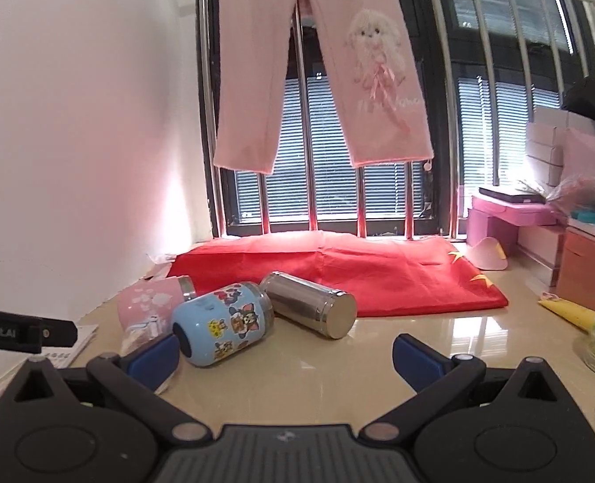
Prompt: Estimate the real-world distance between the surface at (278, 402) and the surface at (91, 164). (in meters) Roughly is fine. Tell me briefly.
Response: Looks like 0.57 m.

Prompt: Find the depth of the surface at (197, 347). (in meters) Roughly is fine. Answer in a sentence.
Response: The depth is 0.34 m.

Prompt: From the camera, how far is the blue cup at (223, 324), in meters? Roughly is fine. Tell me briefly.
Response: About 0.36 m from the camera.

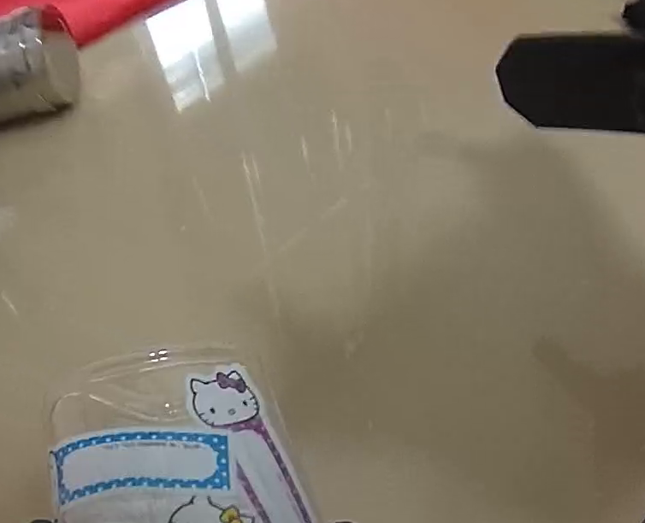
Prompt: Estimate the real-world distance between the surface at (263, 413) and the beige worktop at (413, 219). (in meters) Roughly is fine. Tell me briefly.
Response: Looks like 0.14 m.

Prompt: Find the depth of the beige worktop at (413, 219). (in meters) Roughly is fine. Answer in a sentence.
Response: The depth is 0.26 m.

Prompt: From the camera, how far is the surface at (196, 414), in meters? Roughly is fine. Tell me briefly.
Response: About 0.13 m from the camera.

